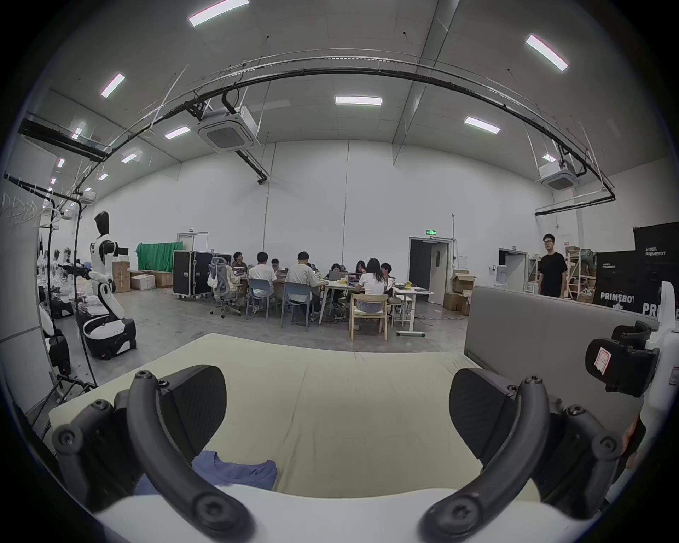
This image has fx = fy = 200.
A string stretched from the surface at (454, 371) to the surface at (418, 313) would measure 170.4 inches.
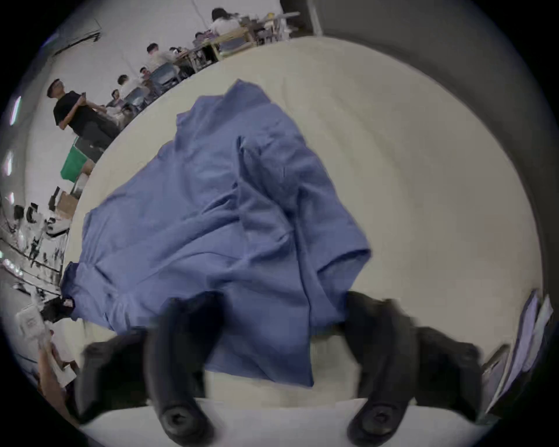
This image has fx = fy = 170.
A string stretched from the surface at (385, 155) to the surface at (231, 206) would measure 6.6 inches.
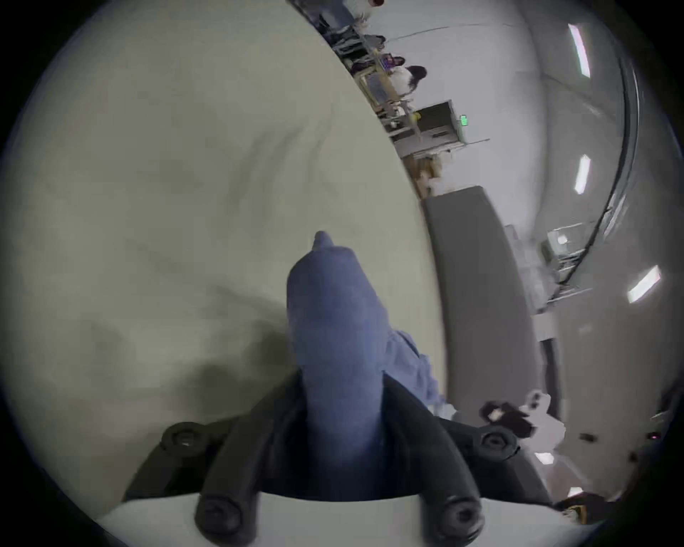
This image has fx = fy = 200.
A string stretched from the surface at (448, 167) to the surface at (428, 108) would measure 86.3 inches.
